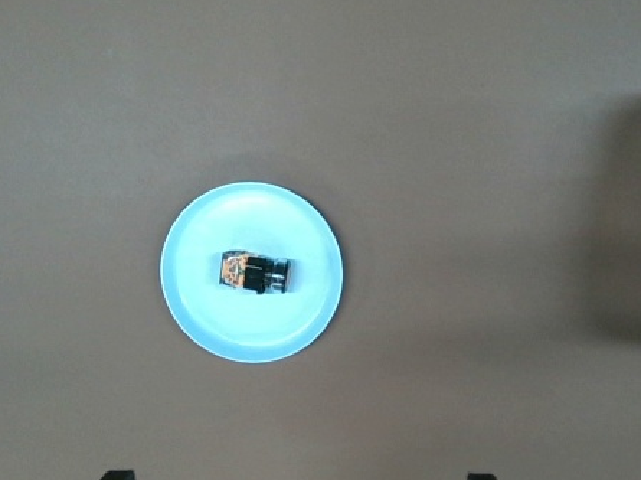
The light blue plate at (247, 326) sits 59.3 cm from the camera.
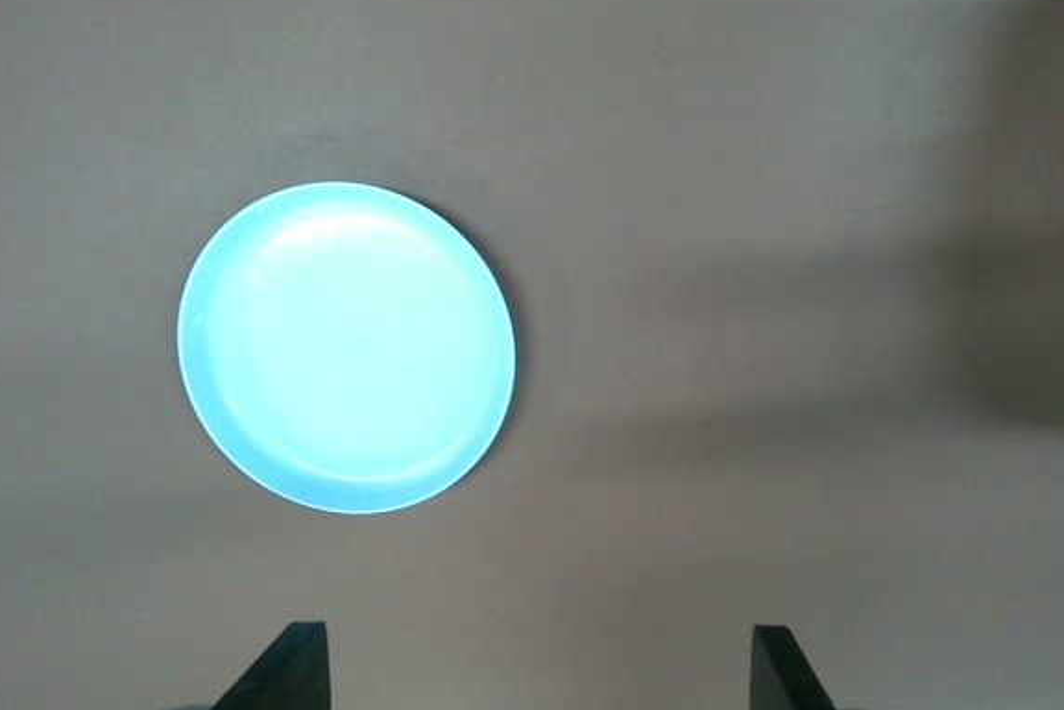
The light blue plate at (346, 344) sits 40.7 cm from the camera.
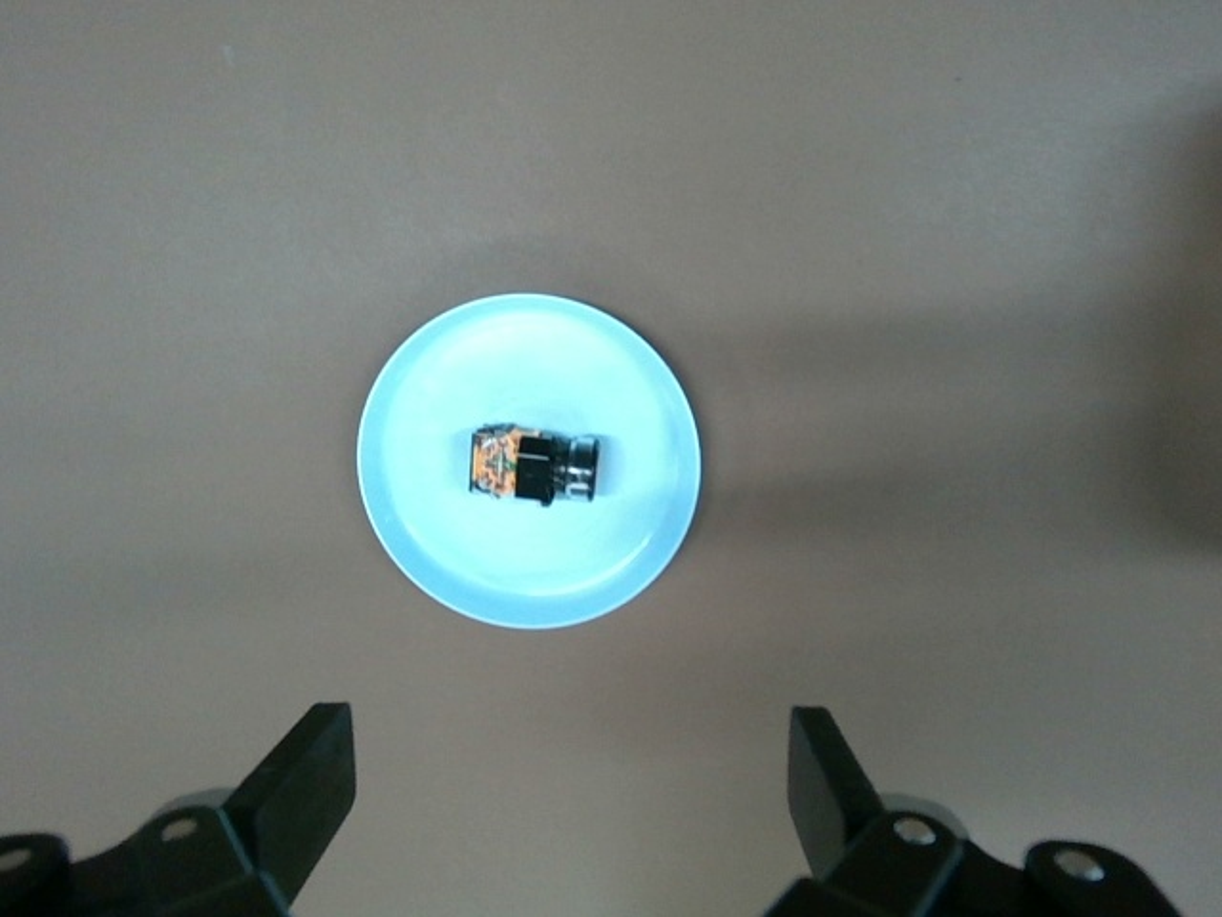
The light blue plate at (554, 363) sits 40.1 cm from the camera.
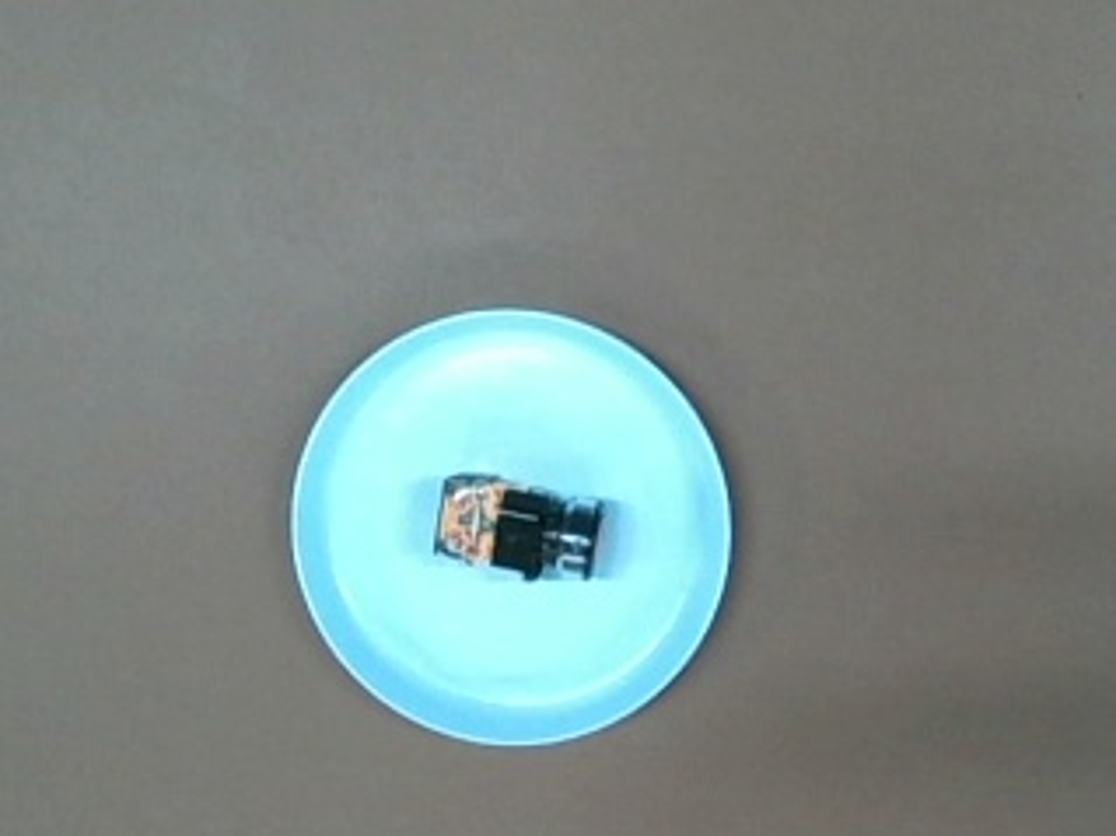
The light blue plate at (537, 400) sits 57.7 cm from the camera.
